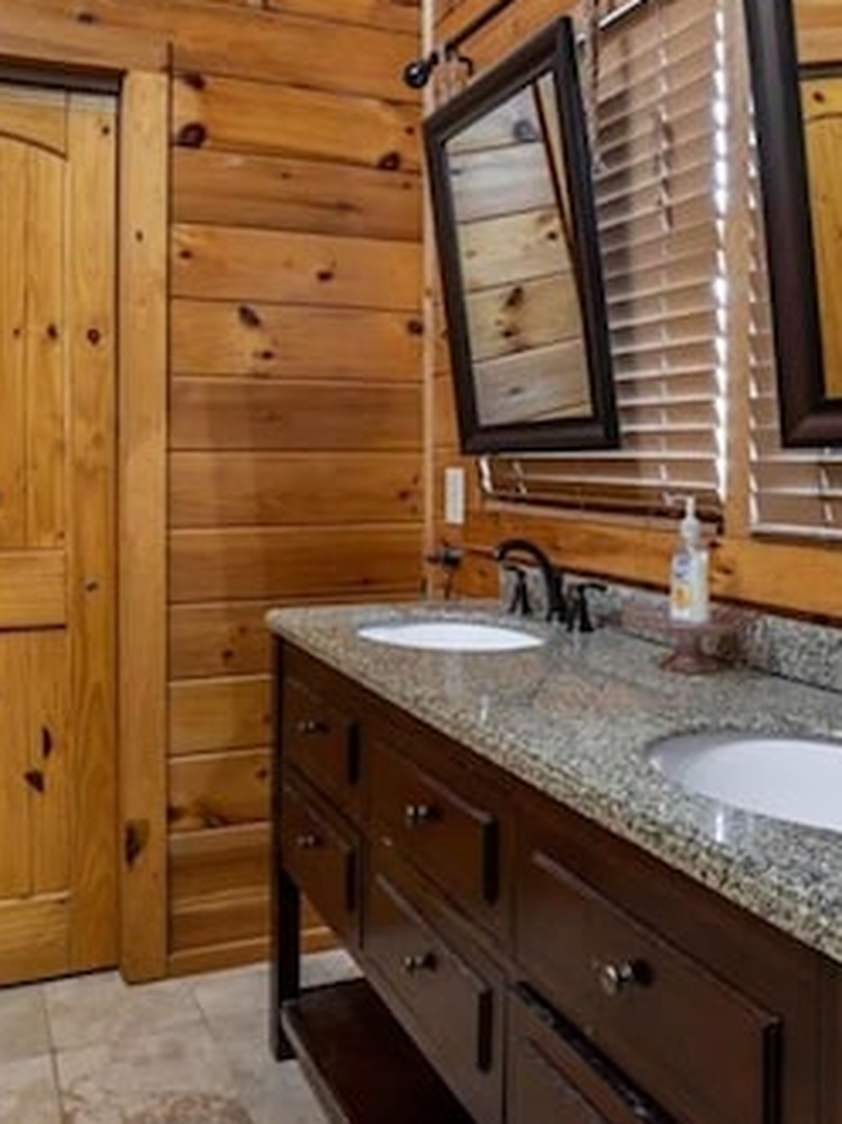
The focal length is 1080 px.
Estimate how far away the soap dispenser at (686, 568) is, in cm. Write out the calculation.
Endpoints: (689, 497), (689, 625)
Physical span ~ 18.4 cm
Apparent span = 625 - 497 = 128 px
Distance from the camera = focal length * physical span / apparent span = 1080 * 18.4 / 128 = 155.2 cm
